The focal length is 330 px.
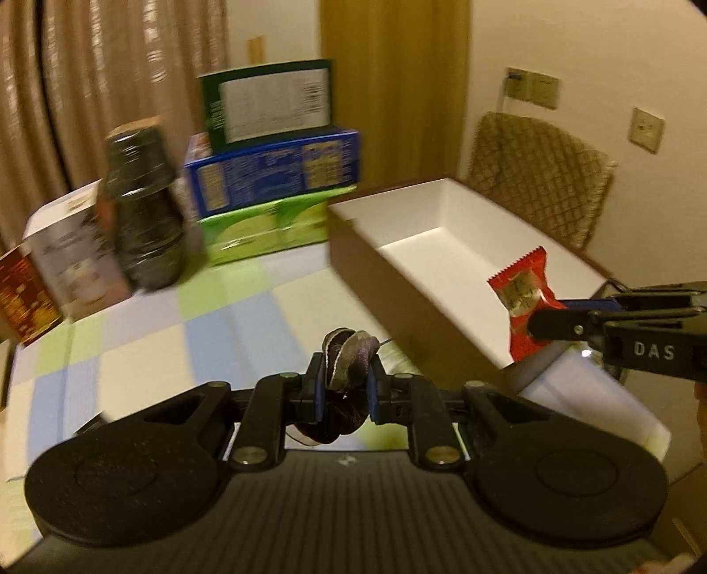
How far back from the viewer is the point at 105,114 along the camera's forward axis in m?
0.915

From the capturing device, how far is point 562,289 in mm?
402

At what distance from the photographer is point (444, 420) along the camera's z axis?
0.074 m

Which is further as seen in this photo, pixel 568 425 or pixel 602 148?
pixel 602 148

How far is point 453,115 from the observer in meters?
0.870

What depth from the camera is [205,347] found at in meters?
0.401

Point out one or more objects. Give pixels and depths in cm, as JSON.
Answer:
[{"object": "checked cloth", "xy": [177, 336], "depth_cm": 41.4}, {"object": "white carton", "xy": [71, 252], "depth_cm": 36.6}, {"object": "dark jar", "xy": [146, 212], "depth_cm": 41.2}, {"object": "white-lined box", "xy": [455, 247], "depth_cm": 56.4}, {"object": "packet", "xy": [522, 305], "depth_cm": 20.2}, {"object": "dark purple scrunchie", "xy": [349, 360], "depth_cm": 13.2}]

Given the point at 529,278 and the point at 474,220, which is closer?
the point at 529,278

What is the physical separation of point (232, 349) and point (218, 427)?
34.7 centimetres

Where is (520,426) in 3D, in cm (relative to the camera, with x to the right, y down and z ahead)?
(4.1, 3.4, 6.4)

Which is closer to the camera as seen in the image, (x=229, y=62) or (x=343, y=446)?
(x=343, y=446)

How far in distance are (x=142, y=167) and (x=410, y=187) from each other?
0.413 m

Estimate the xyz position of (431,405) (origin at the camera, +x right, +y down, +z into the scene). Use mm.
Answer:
(22, 33, 82)

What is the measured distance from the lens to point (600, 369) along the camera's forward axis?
13.57 inches

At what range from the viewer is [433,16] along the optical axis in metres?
0.635

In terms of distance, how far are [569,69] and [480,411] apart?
897 millimetres

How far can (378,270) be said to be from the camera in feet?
1.226

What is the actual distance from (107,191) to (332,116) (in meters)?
0.356
